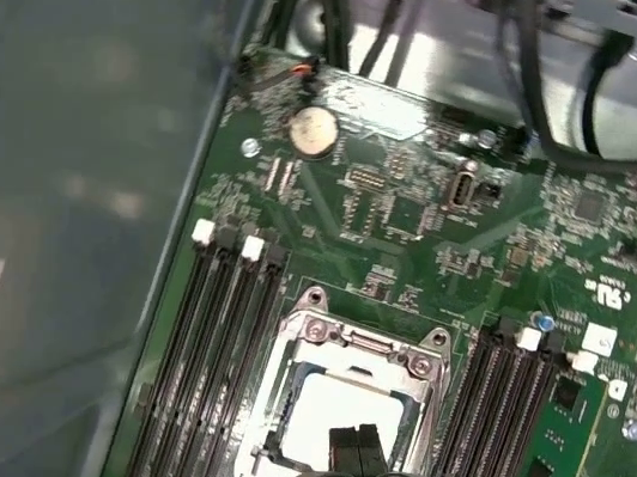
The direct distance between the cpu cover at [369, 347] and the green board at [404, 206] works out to 6 centimetres.
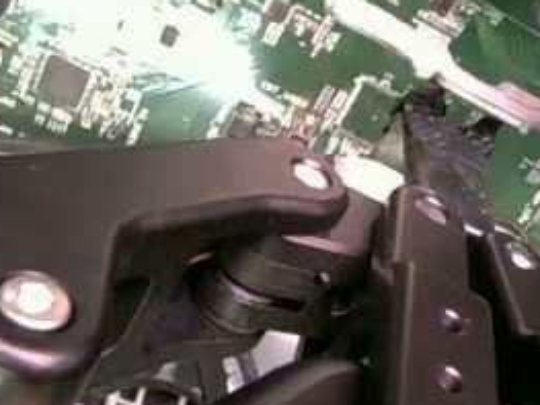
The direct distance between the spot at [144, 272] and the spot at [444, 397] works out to 4 centimetres.
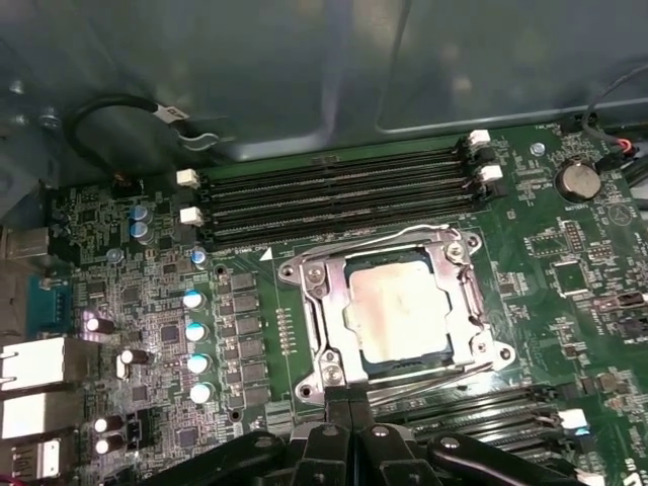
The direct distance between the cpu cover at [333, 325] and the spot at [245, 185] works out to 8 centimetres.
